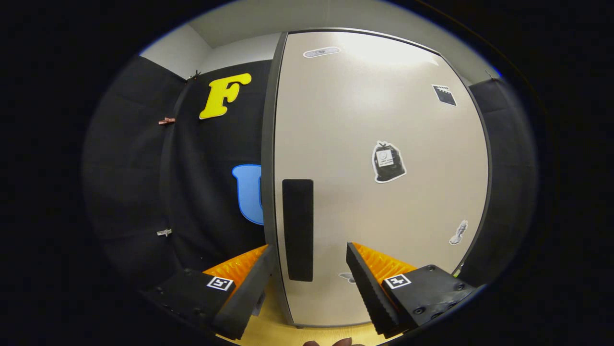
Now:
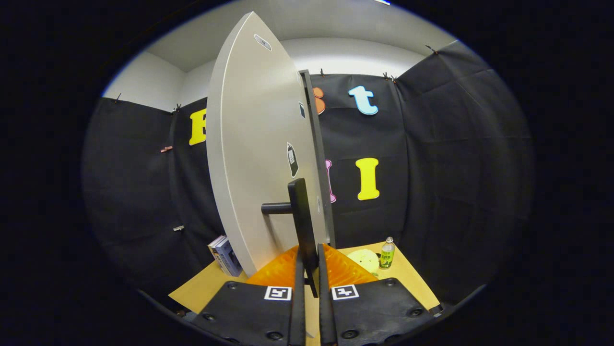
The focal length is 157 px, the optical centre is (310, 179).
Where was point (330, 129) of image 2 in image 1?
hidden
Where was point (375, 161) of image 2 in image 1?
hidden
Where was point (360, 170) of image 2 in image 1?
hidden
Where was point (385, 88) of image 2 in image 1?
hidden
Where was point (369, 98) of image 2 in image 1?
hidden
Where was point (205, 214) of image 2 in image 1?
[202, 215]
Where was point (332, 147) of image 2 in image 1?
hidden
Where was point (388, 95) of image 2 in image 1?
hidden
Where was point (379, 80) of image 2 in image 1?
hidden
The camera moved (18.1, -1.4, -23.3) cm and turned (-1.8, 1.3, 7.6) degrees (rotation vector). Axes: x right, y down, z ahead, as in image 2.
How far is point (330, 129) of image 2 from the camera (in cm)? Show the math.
In image 1: hidden, so can't triangulate
Depth by eye ≈ 106.5 cm
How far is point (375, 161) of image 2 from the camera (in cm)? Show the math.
In image 1: hidden, so can't triangulate
Depth by eye ≈ 109.0 cm
